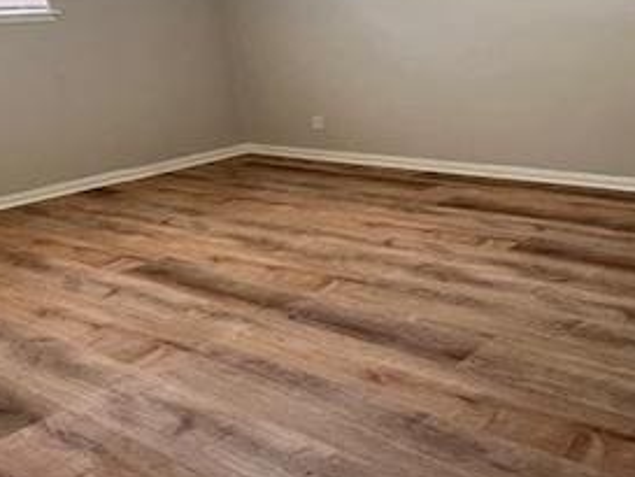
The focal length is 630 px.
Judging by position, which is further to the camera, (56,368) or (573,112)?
(573,112)

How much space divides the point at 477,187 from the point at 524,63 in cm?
82

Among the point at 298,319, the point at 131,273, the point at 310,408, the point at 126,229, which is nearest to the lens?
the point at 310,408

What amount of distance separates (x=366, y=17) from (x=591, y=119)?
1.62 metres

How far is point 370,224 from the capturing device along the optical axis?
3531mm

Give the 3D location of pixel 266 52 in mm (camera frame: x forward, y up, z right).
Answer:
(4960, 1543, -434)

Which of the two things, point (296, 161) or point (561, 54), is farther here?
point (296, 161)

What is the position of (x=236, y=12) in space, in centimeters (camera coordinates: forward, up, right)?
(498, 190, -69)

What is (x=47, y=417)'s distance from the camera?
6.29 ft

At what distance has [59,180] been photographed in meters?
4.37

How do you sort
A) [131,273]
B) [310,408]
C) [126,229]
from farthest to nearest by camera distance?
[126,229] → [131,273] → [310,408]

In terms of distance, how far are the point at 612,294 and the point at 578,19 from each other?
1.84 meters

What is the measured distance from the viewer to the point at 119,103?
4571 mm

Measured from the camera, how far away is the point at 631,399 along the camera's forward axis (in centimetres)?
199

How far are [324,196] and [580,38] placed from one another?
5.83ft

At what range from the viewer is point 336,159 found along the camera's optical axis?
16.3 feet

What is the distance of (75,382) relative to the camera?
2.10m

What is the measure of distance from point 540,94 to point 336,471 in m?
2.99

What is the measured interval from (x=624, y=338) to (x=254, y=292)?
138 centimetres

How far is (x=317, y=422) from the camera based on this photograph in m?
1.90

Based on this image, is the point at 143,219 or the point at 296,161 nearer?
the point at 143,219

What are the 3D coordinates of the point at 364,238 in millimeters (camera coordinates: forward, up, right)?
(3326, 22, 223)

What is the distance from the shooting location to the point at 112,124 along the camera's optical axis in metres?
4.57
